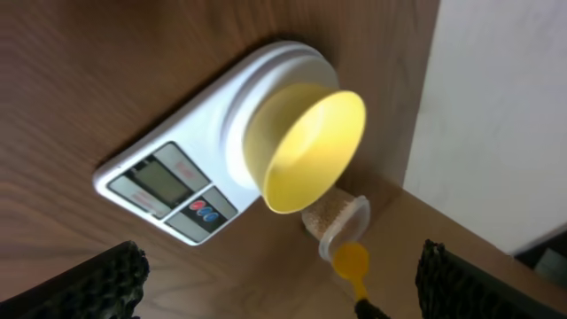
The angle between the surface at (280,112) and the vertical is 19 degrees.
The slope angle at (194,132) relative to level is 6 degrees.
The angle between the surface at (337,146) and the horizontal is 67 degrees.
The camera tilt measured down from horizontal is 31 degrees.
